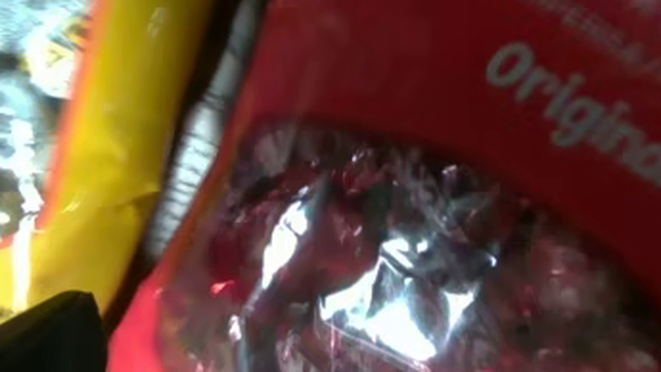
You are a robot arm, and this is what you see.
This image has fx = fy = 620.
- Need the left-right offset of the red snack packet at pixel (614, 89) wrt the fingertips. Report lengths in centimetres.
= 3 to the right
